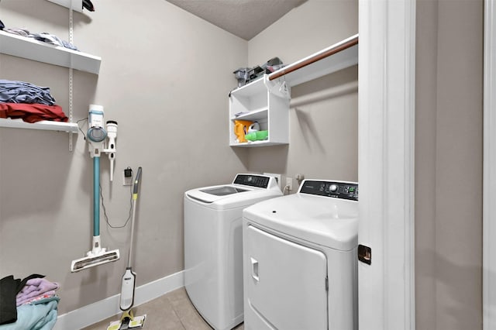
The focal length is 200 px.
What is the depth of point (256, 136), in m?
1.973
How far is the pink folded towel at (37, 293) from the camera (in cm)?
111.0
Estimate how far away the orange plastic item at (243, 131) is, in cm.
223.4
